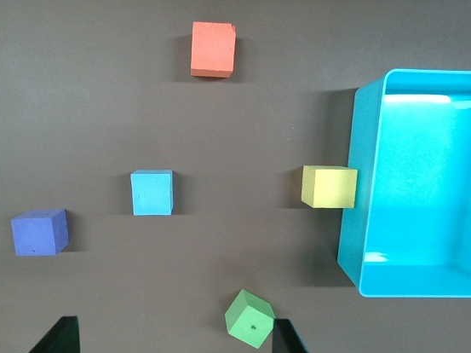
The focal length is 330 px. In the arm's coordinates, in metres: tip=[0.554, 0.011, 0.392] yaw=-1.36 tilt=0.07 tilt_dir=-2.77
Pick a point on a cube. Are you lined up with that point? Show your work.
Cube: at (40, 230)
Going straight down, the gripper lands at: (189, 198)
Error right in the picture ~ -0.228 m
Error up in the picture ~ -0.036 m
Picture right, in the arm's axes = (cos(yaw), sin(yaw)) = (cos(-1.36), sin(-1.36)) = (0.209, -0.978)
Picture up, in the arm's axes = (-sin(yaw), cos(yaw)) = (0.978, 0.209)
Move = error right * picture right + error up * picture up = -0.228 * (0.209, -0.978) + (-0.036) * (0.978, 0.209) = (-0.083, 0.215) m
Target = tip + move = (0.554, 0.011) + (-0.083, 0.215) = (0.471, 0.226) m
Length of the move = sqrt((-0.083)**2 + 0.215**2) = 0.230 m
Lined up (within 0.02 m)? 0.230 >= 0.02, so no
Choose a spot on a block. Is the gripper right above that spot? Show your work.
Block: at (214, 38)
Going straight down, the gripper lands at: (189, 198)
Error right in the picture ~ 0.038 m
Error up in the picture ~ 0.231 m
Picture right, in the arm's axes = (cos(yaw), sin(yaw)) = (cos(-1.36), sin(-1.36)) = (0.209, -0.978)
Picture up, in the arm's axes = (-sin(yaw), cos(yaw)) = (0.978, 0.209)
Move = error right * picture right + error up * picture up = 0.038 * (0.209, -0.978) + 0.231 * (0.978, 0.209) = (0.234, 0.011) m
Target = tip + move = (0.554, 0.011) + (0.234, 0.011) = (0.788, 0.022) m
Length of the move = sqrt(0.234**2 + 0.011**2) = 0.234 m
Lined up (within 0.02 m)? 0.234 >= 0.02, so no
